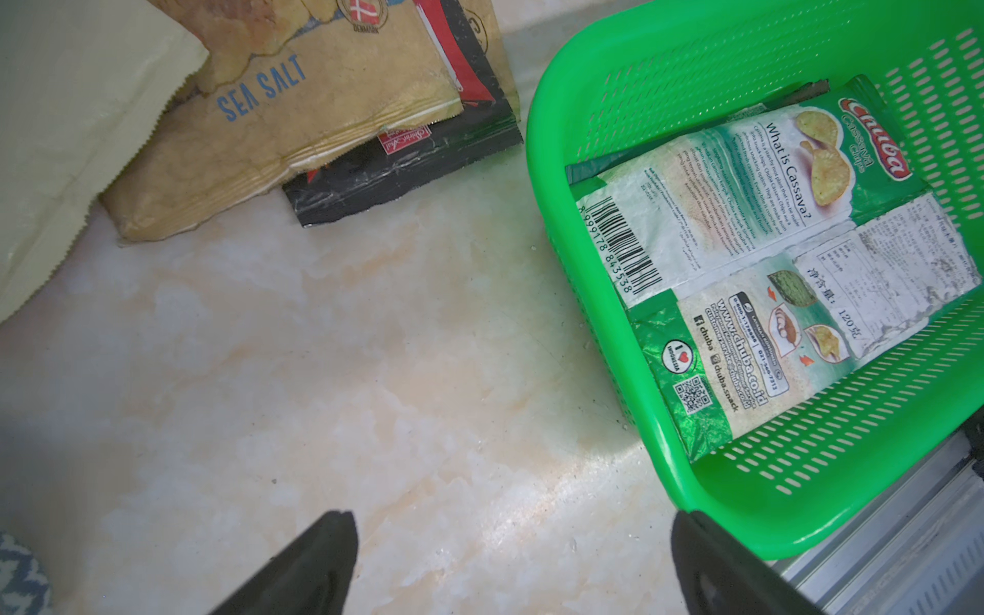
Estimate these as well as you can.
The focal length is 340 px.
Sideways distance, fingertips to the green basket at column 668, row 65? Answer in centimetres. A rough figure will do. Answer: right 9
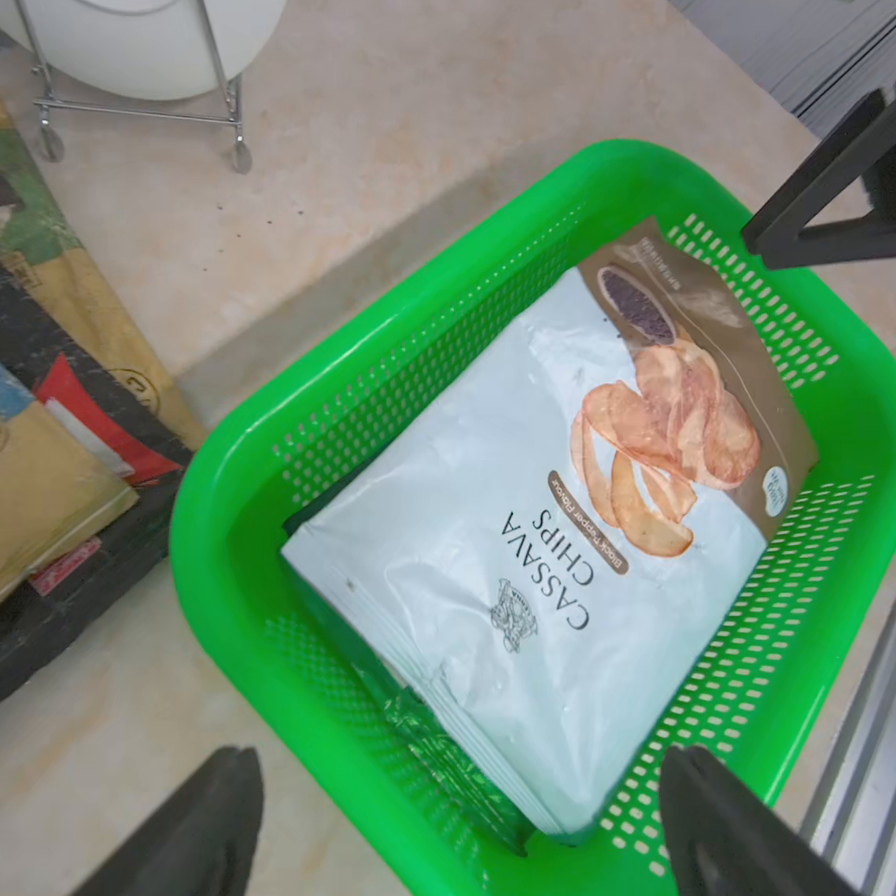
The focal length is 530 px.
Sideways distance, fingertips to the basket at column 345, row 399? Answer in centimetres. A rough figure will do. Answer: left 5
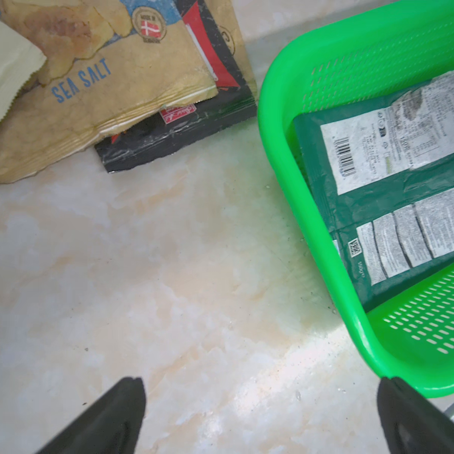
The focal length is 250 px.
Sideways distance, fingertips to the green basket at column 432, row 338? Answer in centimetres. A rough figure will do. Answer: right 15
